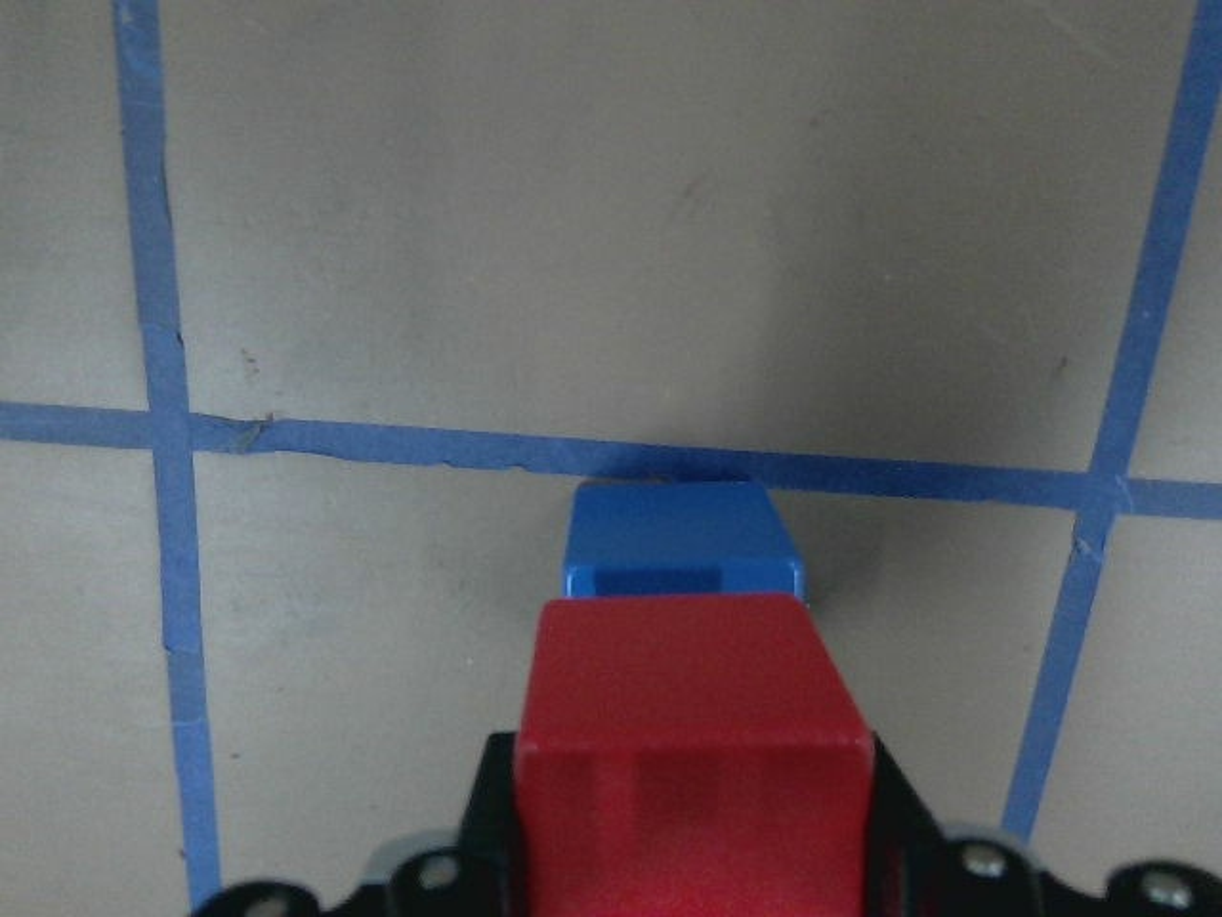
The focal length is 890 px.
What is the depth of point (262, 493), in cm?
22.7
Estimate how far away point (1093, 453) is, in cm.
22.5
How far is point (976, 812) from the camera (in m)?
0.259
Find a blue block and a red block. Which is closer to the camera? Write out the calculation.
Blue block: pixel (642, 539), depth ≈ 19.2 cm
Red block: pixel (694, 768), depth ≈ 12.3 cm
Compare the depths: 12.3 < 19.2
Closer: red block
